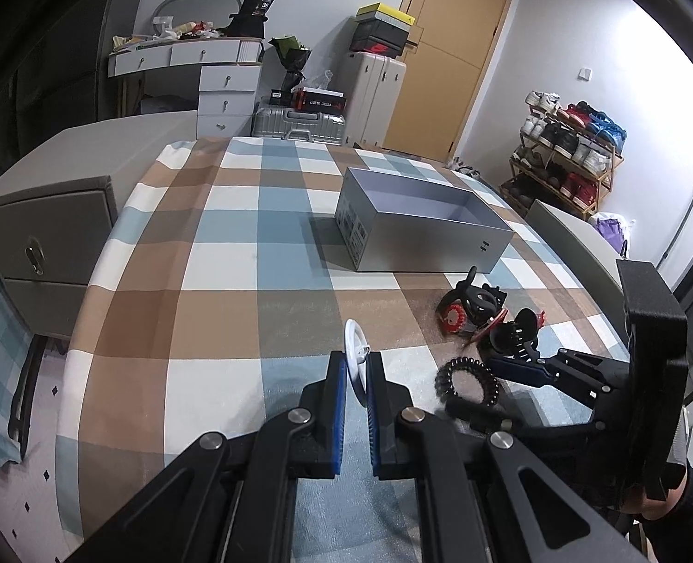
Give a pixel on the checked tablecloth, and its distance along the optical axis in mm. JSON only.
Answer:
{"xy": [225, 261], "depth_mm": 232}

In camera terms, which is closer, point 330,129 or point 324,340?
point 324,340

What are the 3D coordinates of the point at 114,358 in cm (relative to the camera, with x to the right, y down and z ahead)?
(-15.7, 5.0, 13.9)

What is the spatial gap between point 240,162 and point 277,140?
15.2 centimetres

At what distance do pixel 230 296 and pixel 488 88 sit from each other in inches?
107.66

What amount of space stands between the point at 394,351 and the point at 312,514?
0.423ft

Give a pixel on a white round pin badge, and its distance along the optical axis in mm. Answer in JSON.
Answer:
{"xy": [356, 352], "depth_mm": 120}

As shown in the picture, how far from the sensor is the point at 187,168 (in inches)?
13.87

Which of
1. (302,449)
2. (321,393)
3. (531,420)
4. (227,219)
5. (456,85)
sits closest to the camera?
(302,449)

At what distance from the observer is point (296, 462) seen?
64 mm

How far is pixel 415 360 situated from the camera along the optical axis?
0.202 meters

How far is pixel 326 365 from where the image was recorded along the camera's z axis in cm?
18.4

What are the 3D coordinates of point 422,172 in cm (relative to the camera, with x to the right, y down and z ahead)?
(15.9, -22.9, 55.4)

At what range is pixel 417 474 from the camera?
6.1cm

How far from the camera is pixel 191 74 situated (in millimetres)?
1307

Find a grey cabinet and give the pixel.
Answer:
(45, 238)

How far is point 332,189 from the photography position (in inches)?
15.09

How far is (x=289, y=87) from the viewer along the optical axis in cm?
152.2

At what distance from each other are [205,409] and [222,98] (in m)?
1.677

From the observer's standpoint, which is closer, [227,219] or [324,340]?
[324,340]
